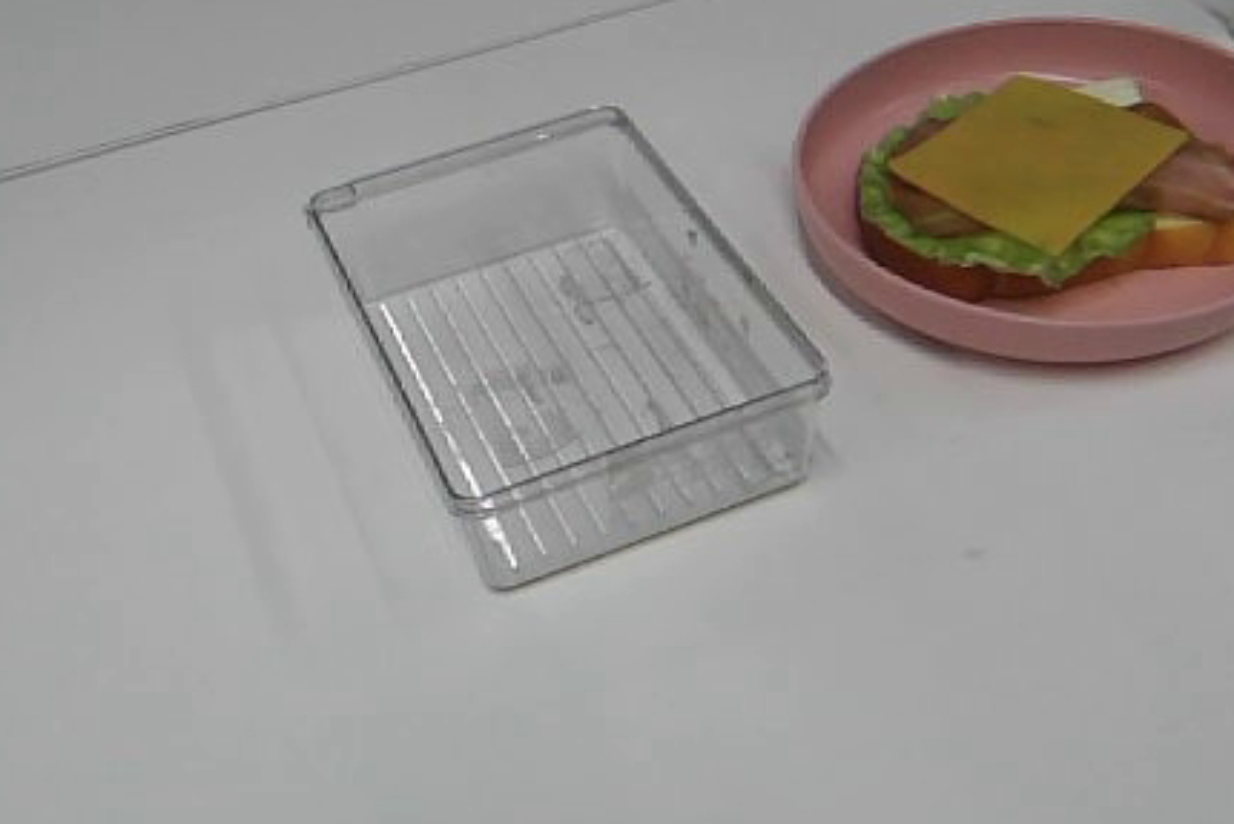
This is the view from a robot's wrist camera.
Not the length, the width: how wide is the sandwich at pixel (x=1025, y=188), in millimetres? From the image, the width of the sandwich at pixel (x=1025, y=188) is estimated at 150 millimetres.
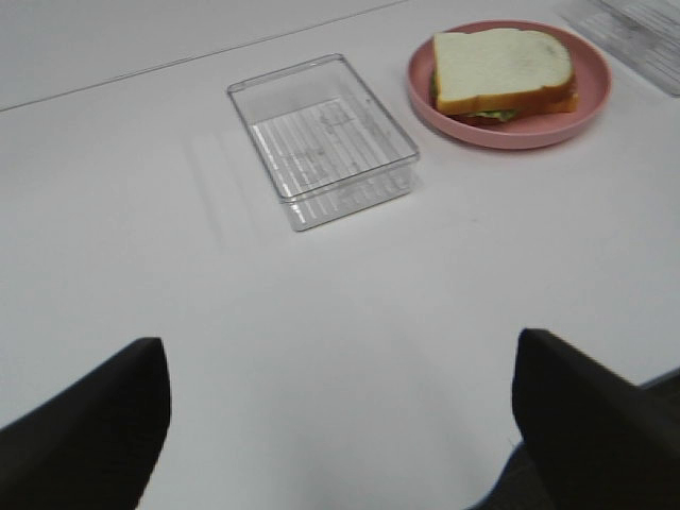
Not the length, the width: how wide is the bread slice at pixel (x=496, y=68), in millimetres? From the image, the width of the bread slice at pixel (x=496, y=68) is estimated at 134 millimetres.
